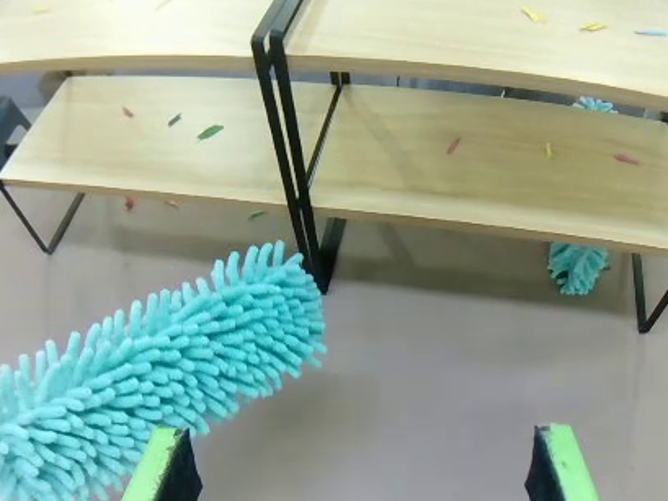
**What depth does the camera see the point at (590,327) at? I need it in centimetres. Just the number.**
64.9

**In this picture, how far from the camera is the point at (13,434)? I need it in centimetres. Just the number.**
30.7

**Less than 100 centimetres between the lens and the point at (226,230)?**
Yes

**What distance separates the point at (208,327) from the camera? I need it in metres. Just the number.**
0.397

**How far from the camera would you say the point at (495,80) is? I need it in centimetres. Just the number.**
41.7

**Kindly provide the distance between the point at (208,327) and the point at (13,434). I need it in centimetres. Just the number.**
15.1

